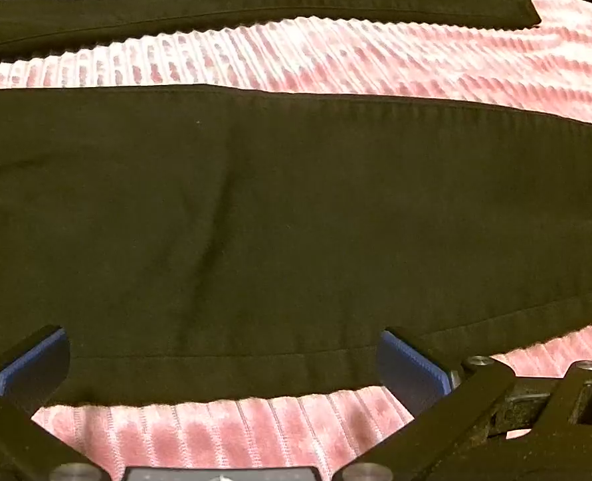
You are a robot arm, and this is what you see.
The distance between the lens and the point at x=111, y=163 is 26.4 centimeters.
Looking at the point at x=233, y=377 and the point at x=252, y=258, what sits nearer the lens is the point at x=233, y=377.
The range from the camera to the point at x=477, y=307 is 23.6 centimeters.
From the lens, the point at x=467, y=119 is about 33.4 centimeters away.
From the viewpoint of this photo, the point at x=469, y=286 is 24.5 centimeters away.
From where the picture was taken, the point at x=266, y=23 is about 39.6 centimeters away.
